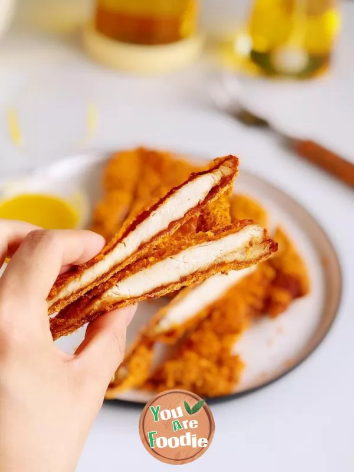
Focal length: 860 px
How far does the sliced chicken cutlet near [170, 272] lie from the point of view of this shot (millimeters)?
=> 449 mm
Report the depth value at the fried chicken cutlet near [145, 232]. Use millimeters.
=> 437 mm
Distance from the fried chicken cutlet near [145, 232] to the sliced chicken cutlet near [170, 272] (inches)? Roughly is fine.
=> 1 in
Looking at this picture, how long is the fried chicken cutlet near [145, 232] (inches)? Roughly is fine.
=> 5 in
